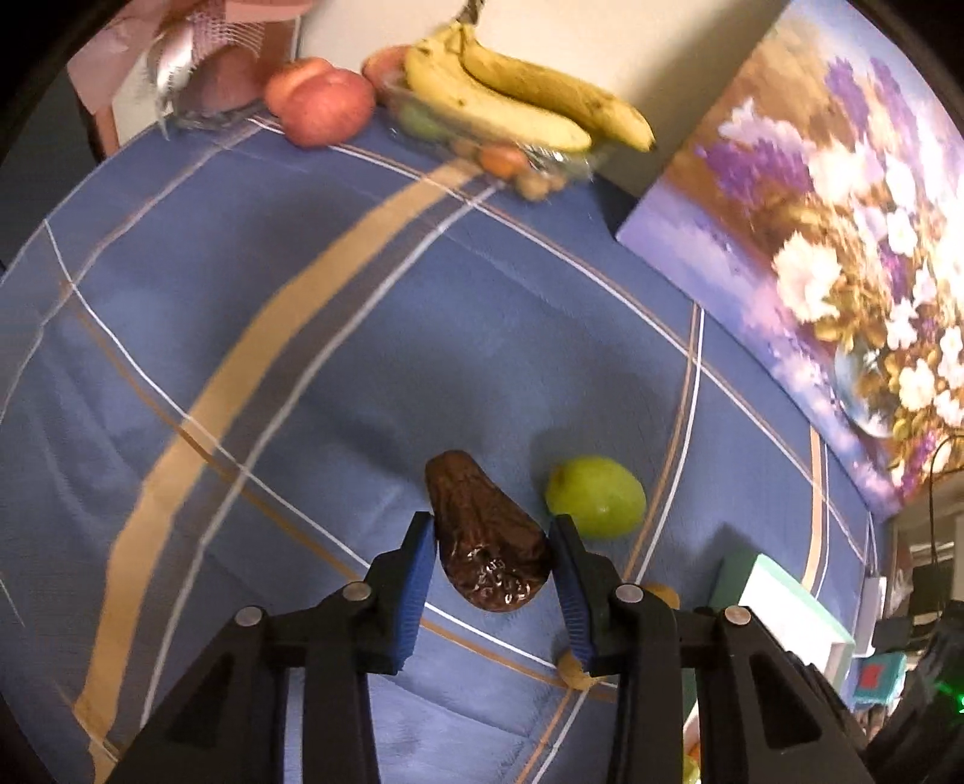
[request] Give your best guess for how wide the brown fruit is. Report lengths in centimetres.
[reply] Close to 3.1 centimetres.
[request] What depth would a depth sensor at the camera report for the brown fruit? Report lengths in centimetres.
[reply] Approximately 10.8 centimetres.
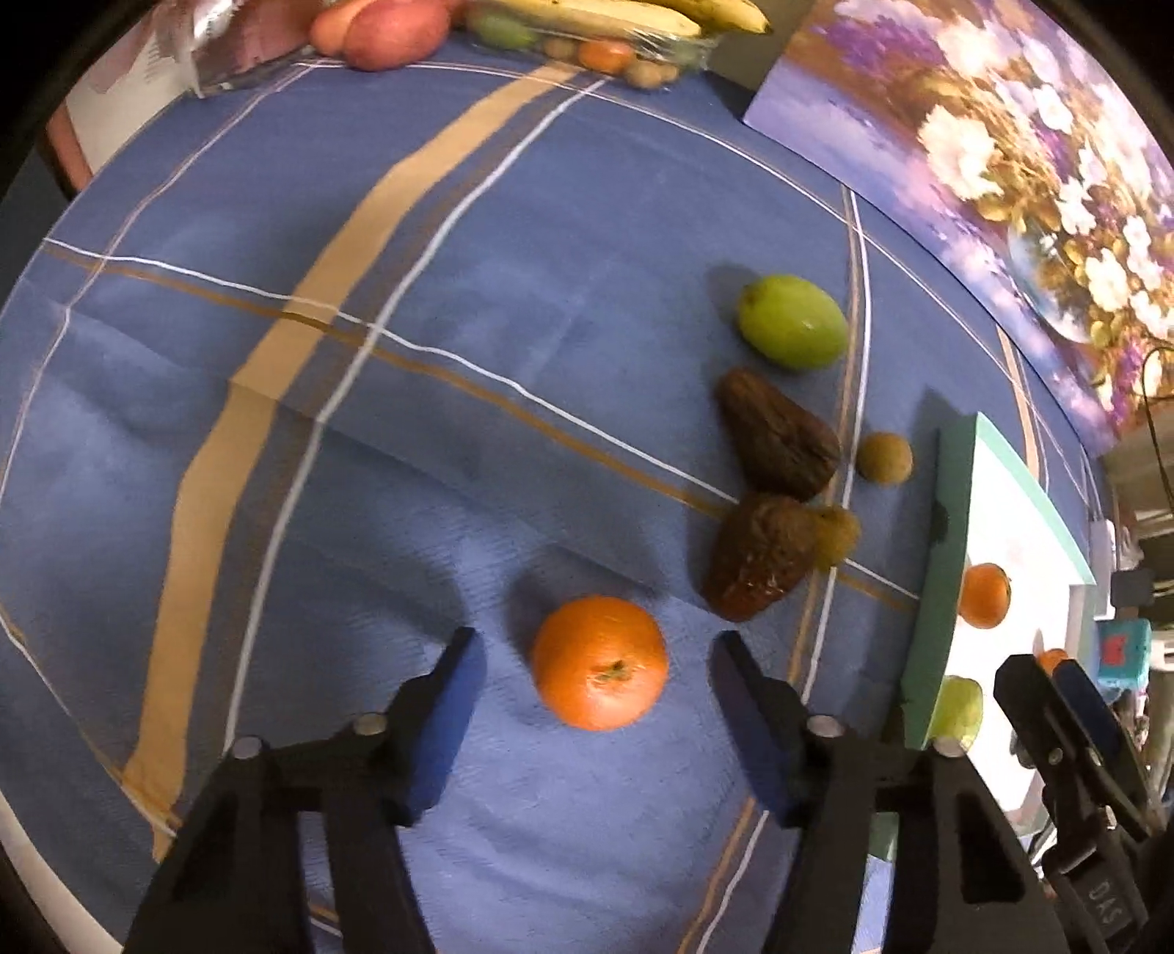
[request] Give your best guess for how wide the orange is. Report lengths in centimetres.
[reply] Close to 3.7 centimetres.
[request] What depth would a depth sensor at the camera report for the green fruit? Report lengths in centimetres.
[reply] Approximately 14.9 centimetres.
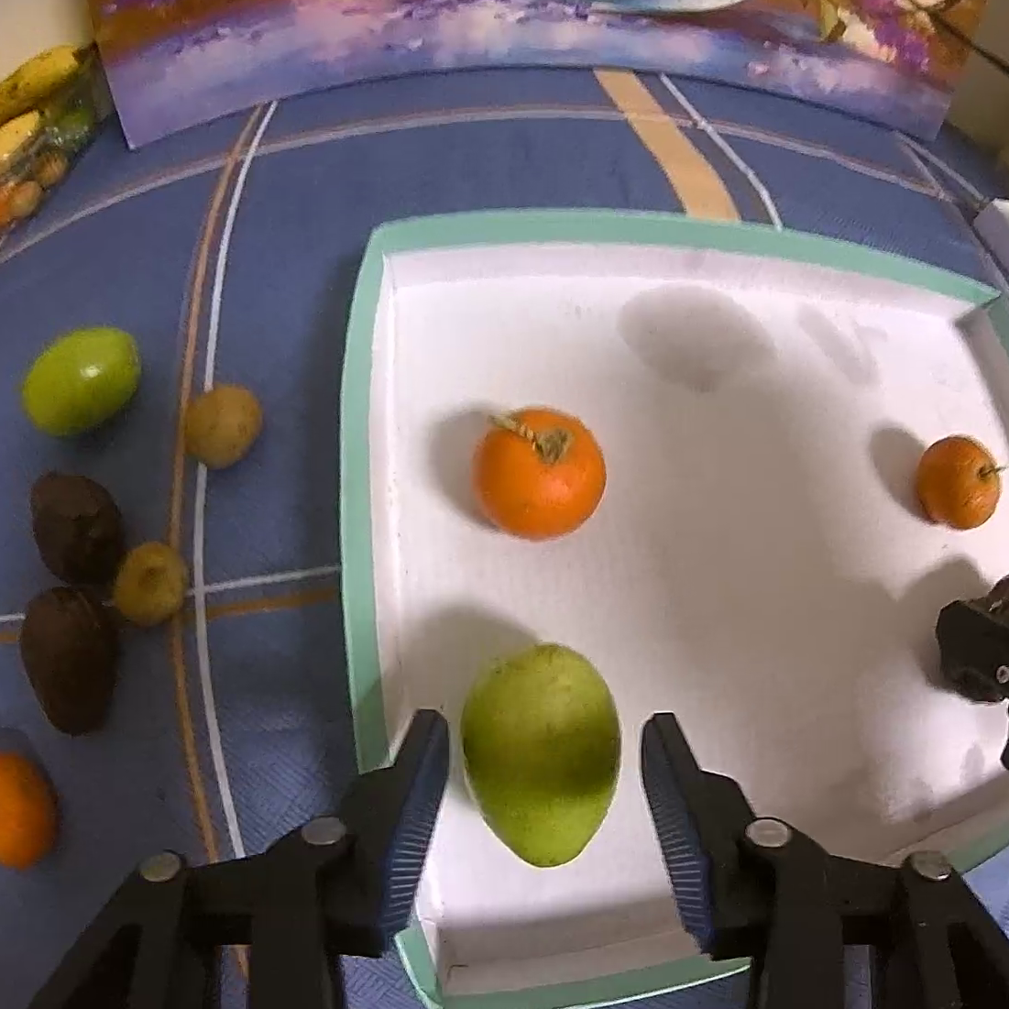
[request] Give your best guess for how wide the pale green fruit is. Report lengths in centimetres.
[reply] Close to 3.4 centimetres.
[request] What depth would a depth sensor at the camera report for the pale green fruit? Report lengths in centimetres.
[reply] Approximately 10.6 centimetres.
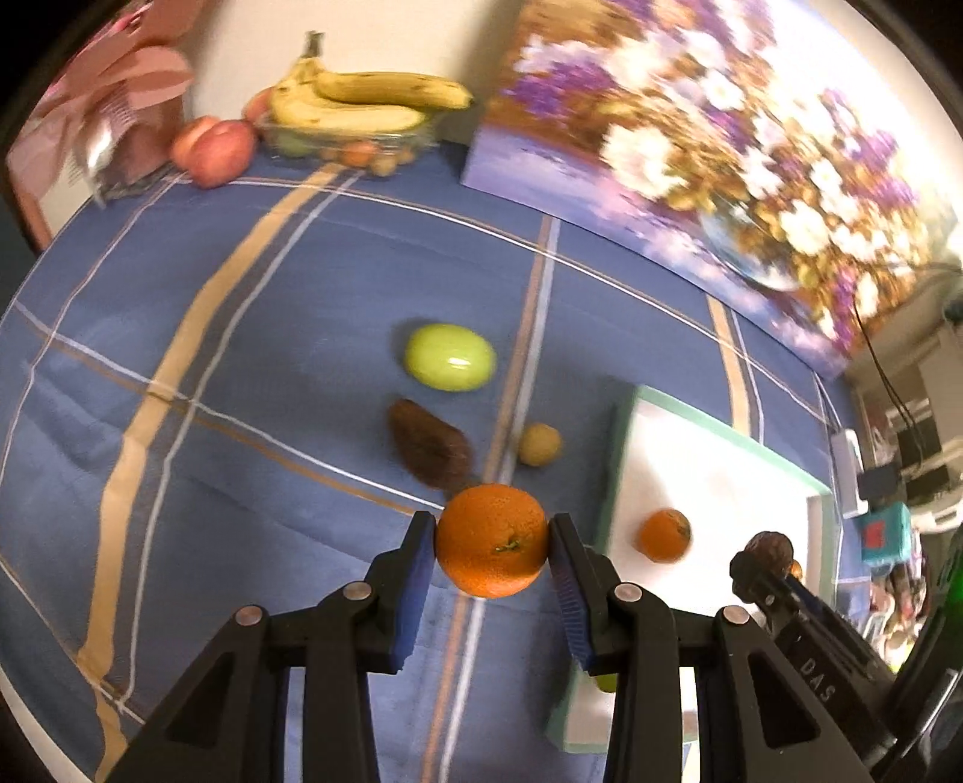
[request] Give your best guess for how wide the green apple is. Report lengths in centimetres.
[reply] Close to 3.8 centimetres.
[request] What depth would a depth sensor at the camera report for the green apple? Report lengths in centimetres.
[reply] Approximately 19.9 centimetres.
